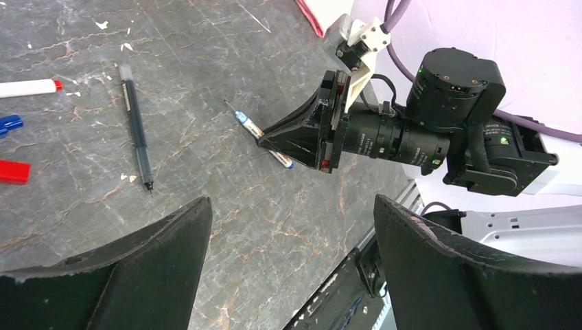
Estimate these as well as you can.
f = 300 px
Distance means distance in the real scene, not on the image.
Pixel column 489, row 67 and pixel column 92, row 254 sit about 12 inches from each other.
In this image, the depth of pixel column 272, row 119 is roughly 16 inches.
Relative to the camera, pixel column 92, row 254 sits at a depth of 3 inches.
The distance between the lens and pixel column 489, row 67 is 10 inches.
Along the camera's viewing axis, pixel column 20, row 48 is 9 inches out.
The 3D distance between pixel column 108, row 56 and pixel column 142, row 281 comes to 10 inches.
